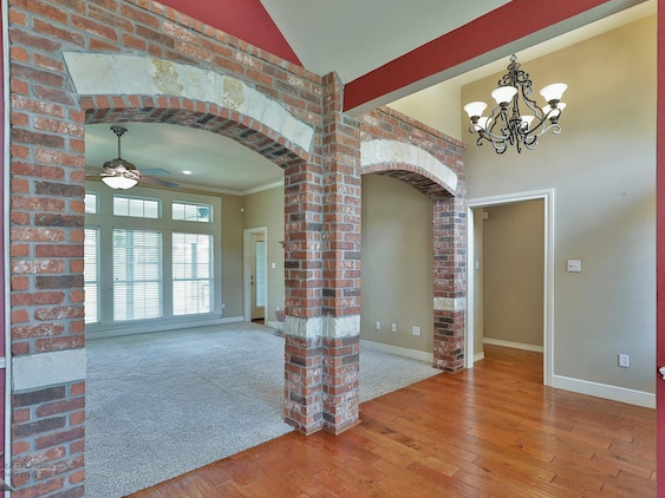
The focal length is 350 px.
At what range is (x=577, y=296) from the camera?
3.63 meters

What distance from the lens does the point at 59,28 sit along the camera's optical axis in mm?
1694

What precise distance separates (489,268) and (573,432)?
344 cm

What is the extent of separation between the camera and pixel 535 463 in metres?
2.34

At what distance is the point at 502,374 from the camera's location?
420 centimetres

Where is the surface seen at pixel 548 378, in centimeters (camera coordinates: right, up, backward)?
(236, -141, -380)

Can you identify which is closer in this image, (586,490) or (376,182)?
(586,490)

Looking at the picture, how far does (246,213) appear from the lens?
7.95 metres

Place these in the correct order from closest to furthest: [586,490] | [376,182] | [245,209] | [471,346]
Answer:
[586,490], [471,346], [376,182], [245,209]

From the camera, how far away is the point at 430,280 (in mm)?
4671

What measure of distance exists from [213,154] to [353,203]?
10.1ft

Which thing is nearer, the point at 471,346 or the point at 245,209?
the point at 471,346

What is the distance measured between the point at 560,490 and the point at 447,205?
3003 millimetres

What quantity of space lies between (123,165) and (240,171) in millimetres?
2269

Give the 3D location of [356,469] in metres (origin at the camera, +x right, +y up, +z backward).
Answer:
(0.15, -1.44, -2.29)

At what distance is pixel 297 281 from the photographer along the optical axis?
111 inches

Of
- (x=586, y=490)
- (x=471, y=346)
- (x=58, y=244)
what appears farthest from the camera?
(x=471, y=346)

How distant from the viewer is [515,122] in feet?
9.66

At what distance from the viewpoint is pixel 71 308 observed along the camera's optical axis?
1.70 m

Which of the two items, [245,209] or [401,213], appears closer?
[401,213]

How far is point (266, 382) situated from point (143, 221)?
4.43m

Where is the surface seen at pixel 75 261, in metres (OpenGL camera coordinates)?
(-1.24, -0.06, -1.72)

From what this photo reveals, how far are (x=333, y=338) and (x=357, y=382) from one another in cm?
51
